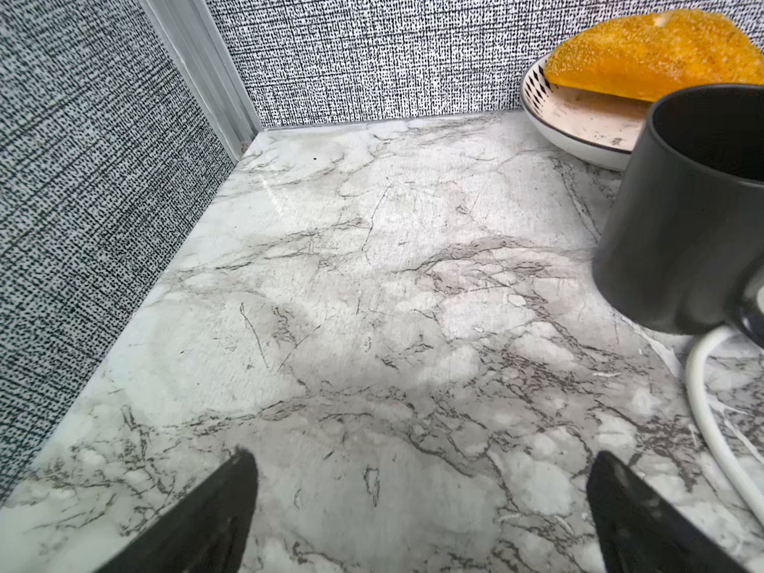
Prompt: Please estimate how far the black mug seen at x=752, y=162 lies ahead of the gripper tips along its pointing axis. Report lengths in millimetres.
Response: 117 millimetres.

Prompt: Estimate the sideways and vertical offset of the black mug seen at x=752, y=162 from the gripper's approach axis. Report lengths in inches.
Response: Right 6.8 inches, then up 2.3 inches.

